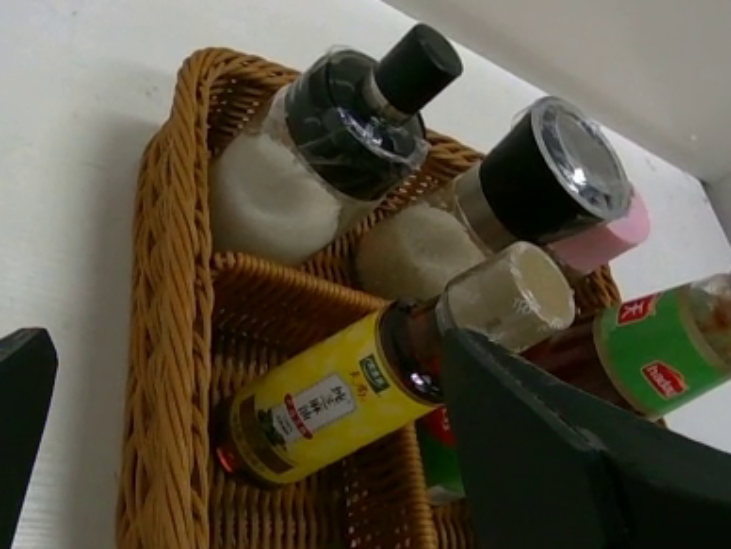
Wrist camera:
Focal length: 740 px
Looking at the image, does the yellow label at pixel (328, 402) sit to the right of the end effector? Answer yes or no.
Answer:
yes
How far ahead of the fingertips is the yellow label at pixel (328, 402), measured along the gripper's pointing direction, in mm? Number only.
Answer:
41
